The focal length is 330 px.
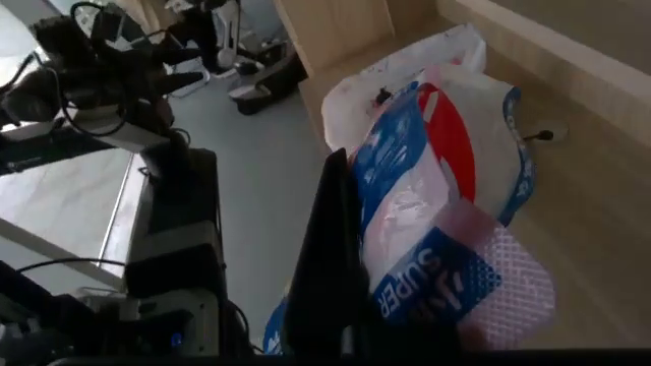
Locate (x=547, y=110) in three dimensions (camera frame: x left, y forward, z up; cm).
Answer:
(-42.1, 62.8, 13.8)

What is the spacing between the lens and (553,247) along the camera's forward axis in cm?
47.6

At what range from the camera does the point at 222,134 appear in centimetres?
251.1

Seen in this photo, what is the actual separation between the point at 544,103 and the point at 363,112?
0.361 meters

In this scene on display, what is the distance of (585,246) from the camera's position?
0.462 m

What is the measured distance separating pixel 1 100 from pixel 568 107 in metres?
0.938

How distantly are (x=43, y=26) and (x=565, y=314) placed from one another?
2.580 feet

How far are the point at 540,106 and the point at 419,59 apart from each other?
252mm

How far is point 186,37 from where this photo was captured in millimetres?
2843

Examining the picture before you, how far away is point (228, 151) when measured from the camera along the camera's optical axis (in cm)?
234.0

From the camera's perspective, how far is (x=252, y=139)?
2.325m

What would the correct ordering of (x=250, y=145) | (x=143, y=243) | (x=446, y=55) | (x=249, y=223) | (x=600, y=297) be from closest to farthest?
(x=600, y=297) → (x=143, y=243) → (x=446, y=55) → (x=249, y=223) → (x=250, y=145)

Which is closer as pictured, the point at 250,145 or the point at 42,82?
the point at 42,82

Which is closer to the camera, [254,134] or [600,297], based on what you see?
[600,297]

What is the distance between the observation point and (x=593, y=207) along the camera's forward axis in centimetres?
48.9

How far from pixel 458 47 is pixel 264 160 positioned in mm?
1651

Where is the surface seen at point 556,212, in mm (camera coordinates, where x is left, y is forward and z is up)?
(-353, 506, -46)

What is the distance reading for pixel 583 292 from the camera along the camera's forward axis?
0.429 metres

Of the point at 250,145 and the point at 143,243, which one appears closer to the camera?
the point at 143,243

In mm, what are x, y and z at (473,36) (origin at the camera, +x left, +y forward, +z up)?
(-270, 605, 269)

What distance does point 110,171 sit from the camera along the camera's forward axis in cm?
249.9

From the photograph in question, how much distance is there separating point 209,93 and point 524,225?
3.007m

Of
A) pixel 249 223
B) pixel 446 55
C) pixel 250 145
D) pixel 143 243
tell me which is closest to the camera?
pixel 143 243
